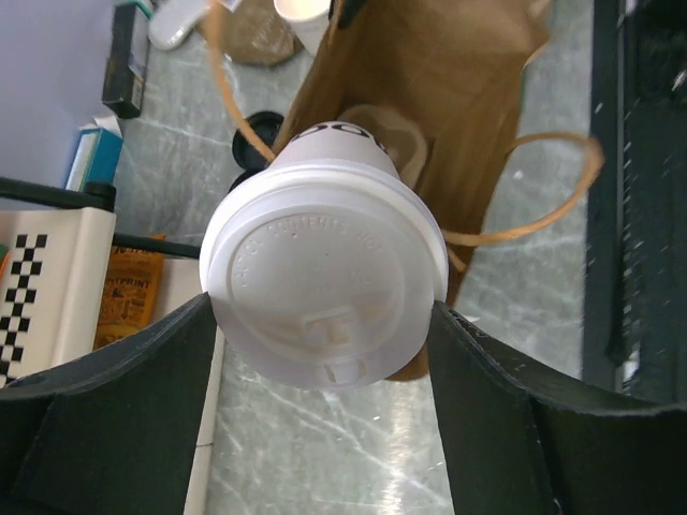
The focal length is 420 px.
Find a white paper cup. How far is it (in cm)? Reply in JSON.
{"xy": [325, 263], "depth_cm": 13.5}
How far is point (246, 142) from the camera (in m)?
0.599
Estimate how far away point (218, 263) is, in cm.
13.6
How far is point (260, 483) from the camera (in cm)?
49.5
